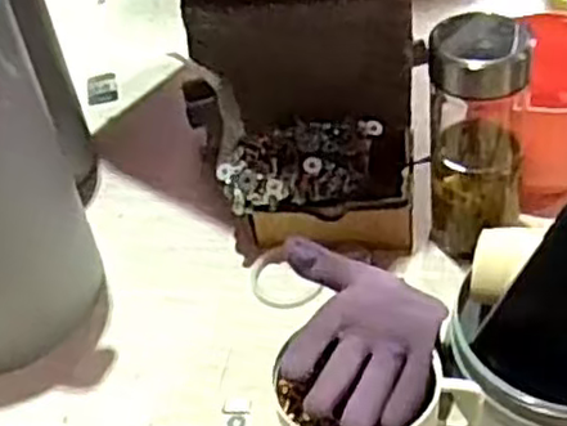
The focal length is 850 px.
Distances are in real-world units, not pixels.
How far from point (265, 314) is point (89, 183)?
246 millimetres

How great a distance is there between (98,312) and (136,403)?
0.103m

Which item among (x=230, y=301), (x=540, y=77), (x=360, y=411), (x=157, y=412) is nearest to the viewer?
(x=360, y=411)

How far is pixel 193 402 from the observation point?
2.093 feet

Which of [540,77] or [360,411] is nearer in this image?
[360,411]

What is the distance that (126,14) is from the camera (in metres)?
1.049

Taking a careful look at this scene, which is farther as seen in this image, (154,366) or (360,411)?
(154,366)

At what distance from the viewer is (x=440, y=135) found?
2.207 ft

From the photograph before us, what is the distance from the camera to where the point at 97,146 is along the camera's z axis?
0.859 metres

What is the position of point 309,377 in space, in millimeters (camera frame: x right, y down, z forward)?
(17, 106, 548)

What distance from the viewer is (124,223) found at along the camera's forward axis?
781mm

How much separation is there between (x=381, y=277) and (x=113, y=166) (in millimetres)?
353

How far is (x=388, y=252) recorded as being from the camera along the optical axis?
721 millimetres

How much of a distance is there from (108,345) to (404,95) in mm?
323

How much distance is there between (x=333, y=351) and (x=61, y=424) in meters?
0.221

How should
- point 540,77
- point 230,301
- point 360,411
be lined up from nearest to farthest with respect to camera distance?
point 360,411 < point 230,301 < point 540,77

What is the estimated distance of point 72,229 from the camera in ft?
2.245

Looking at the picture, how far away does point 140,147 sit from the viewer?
85.5cm

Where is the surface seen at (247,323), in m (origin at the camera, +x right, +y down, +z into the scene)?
(-0.029, 0.089, 0.685)

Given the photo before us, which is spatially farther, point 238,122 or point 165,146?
point 165,146

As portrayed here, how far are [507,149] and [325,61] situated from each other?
171 millimetres

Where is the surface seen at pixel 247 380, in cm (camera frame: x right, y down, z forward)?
(-2.7, 12.6, 64.4)

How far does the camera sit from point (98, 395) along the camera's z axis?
25.70 inches
